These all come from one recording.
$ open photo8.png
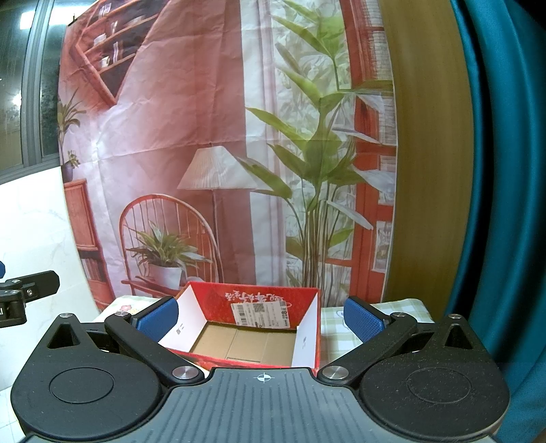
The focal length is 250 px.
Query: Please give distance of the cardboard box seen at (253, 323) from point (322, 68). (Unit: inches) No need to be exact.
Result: 26
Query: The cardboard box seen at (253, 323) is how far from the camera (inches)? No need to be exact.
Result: 23
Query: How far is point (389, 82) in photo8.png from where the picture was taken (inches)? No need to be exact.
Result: 19
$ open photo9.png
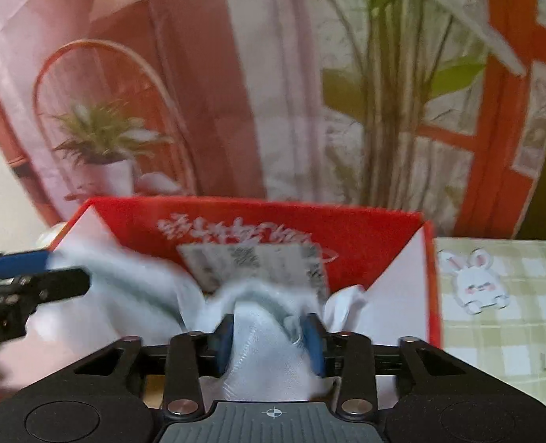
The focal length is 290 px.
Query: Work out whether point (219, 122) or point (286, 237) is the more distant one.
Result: point (219, 122)
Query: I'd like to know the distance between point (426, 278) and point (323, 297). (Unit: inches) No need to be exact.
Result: 4
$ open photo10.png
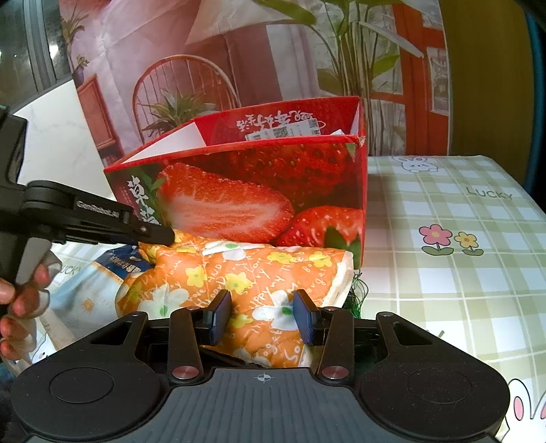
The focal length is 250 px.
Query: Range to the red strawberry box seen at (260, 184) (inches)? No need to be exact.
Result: 8
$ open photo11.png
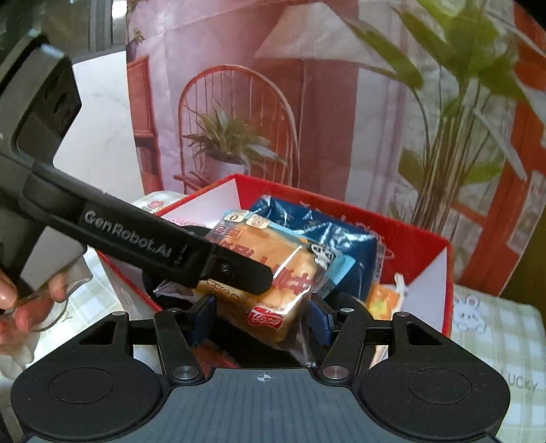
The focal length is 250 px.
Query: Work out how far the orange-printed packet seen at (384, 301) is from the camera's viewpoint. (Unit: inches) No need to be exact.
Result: 9
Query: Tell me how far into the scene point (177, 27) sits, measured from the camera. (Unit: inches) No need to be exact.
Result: 20
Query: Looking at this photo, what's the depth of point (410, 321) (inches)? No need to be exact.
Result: 3
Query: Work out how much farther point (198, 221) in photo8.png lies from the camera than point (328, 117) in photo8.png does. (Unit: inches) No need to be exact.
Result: 7
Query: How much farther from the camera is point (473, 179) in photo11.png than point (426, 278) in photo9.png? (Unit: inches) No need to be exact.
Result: 6
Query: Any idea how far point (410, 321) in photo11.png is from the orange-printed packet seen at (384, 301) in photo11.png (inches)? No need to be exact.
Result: 6
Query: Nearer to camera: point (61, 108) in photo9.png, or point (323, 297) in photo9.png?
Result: point (323, 297) in photo9.png
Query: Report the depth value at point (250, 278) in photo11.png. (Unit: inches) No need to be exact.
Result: 5
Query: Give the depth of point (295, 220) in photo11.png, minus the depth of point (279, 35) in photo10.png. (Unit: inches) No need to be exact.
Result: -7
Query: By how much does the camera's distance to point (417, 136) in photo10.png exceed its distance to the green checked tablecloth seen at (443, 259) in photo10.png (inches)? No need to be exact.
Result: 9
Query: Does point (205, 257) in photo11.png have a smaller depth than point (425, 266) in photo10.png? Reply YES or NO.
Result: YES
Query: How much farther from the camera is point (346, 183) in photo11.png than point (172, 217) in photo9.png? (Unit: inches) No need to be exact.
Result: 9
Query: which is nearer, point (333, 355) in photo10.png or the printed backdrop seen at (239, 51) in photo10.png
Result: point (333, 355) in photo10.png
